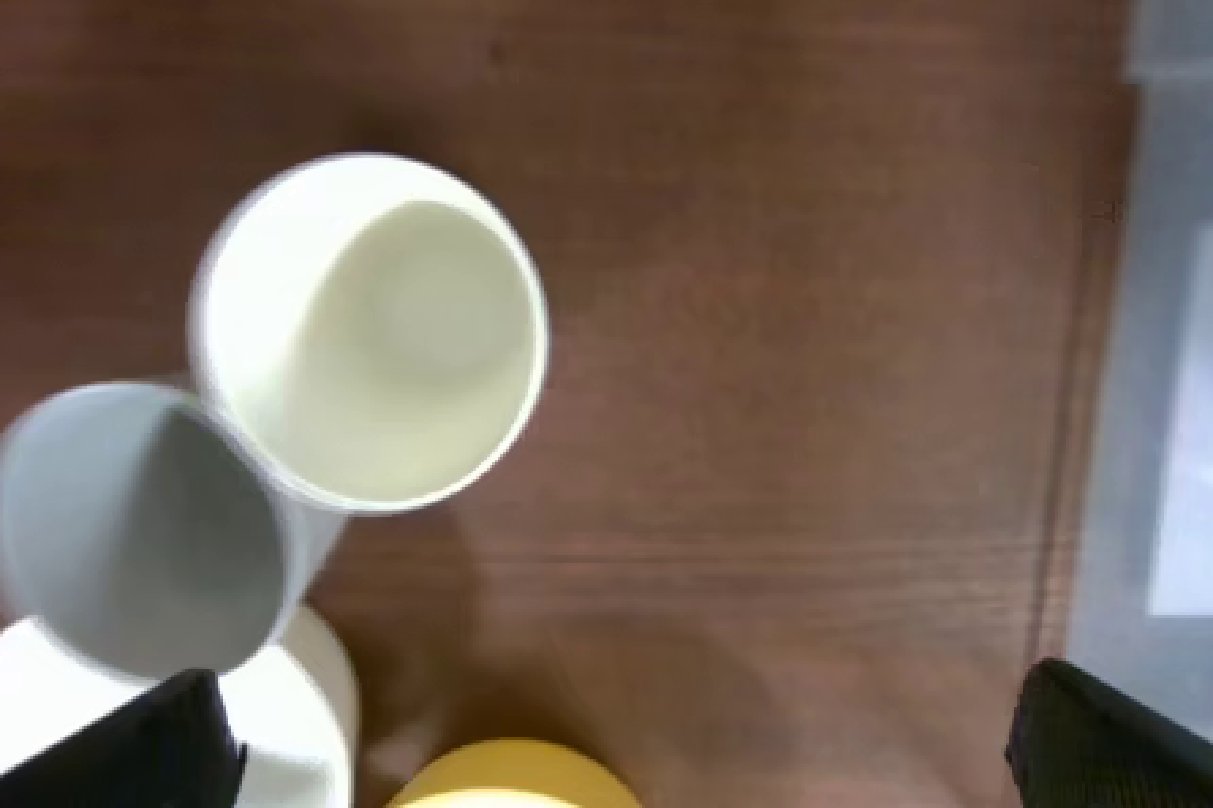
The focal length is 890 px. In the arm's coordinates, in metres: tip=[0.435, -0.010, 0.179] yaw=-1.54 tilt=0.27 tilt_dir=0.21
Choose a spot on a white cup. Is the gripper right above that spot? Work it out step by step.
White cup: pixel (368, 303)
Spot straight below the gripper: (659, 393)
Offset right in the image: about -0.089 m
Offset up in the image: about 0.029 m
Image right, in the arm's axes = (cos(yaw), sin(yaw)) = (cos(-1.54), sin(-1.54)) = (0.031, -1.000)
Image up, in the arm's axes = (-sin(yaw), cos(yaw)) = (1.000, 0.031)
Move = offset right * image right + offset up * image up = -0.089 * (0.031, -1.000) + 0.029 * (1.000, 0.031) = (0.026, 0.090) m
Goal = tip + move = (0.435, -0.010) + (0.026, 0.090) = (0.461, 0.080) m
Length of the move = sqrt(0.026^2 + 0.090^2) = 0.094 m
Lined up (within 0.02 m)? 0.094 >= 0.02, so no
